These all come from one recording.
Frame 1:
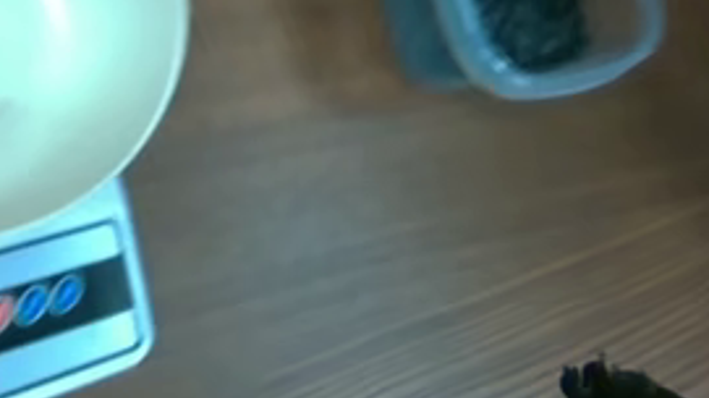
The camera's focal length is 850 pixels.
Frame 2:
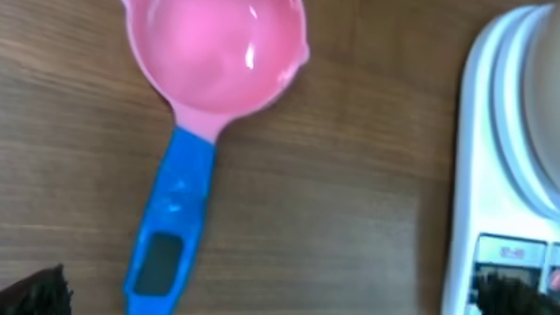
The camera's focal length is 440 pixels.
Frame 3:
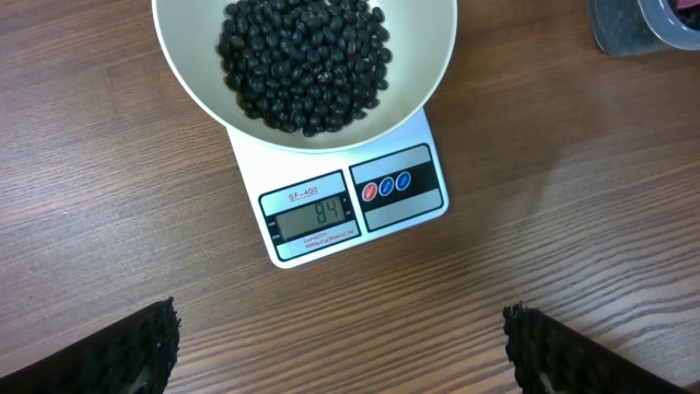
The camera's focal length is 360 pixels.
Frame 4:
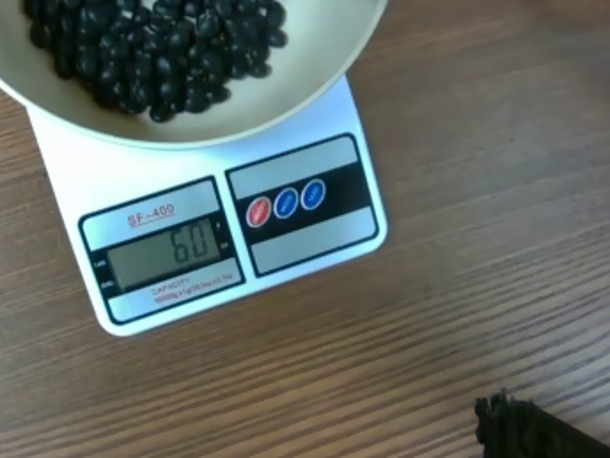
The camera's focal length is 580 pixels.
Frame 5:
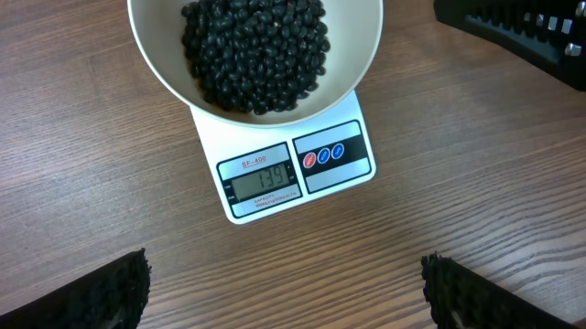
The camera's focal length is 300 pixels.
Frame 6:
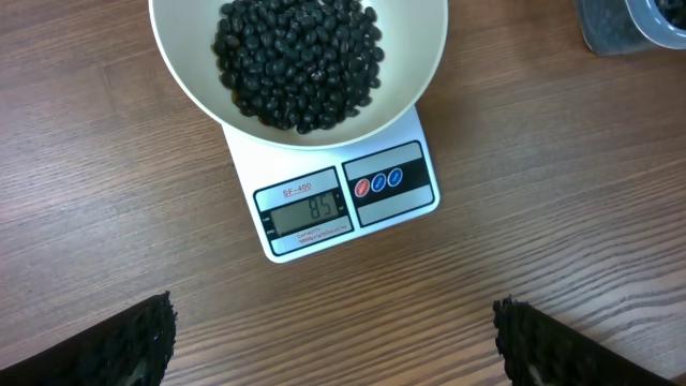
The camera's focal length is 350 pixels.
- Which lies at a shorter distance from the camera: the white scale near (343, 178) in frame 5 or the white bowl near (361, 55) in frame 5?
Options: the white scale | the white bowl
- the white bowl
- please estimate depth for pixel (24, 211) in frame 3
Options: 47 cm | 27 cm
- 27 cm
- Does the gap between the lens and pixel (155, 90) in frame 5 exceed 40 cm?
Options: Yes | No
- No
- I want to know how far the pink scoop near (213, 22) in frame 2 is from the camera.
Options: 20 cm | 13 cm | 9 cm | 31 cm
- 20 cm
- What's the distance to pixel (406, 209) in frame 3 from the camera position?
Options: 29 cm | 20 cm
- 29 cm
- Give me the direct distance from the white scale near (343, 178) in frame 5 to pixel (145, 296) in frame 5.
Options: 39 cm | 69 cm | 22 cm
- 22 cm
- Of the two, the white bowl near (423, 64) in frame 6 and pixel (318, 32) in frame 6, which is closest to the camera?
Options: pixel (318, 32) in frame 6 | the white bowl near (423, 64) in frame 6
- the white bowl near (423, 64) in frame 6
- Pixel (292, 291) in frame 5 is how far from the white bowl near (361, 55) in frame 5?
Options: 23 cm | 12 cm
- 23 cm
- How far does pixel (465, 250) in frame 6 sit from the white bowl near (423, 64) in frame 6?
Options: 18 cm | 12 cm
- 18 cm
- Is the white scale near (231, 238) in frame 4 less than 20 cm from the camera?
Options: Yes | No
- No
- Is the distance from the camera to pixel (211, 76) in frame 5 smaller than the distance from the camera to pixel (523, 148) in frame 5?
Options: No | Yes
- Yes
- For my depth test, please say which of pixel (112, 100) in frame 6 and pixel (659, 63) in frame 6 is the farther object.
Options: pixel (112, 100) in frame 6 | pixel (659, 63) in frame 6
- pixel (659, 63) in frame 6
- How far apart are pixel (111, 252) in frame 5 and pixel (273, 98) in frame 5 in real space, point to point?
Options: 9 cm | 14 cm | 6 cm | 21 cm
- 21 cm
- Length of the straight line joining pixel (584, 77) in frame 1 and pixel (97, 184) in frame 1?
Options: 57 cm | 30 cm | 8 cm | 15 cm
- 30 cm
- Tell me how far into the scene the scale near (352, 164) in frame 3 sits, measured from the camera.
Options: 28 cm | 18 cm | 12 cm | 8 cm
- 28 cm
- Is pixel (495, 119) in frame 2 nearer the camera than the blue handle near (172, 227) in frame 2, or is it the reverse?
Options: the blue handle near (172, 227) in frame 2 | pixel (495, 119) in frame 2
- the blue handle near (172, 227) in frame 2
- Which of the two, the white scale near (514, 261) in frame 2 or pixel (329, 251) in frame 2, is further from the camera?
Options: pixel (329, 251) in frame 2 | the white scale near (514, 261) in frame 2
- the white scale near (514, 261) in frame 2
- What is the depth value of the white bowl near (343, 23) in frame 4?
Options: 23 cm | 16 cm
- 23 cm
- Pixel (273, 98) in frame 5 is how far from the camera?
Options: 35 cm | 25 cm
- 25 cm
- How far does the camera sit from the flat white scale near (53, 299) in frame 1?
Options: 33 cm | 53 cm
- 33 cm
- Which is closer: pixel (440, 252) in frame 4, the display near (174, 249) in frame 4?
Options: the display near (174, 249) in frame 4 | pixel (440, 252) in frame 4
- the display near (174, 249) in frame 4
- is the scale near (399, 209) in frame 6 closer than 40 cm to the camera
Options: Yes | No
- Yes
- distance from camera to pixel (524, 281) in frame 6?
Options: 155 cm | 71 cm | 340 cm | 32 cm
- 32 cm
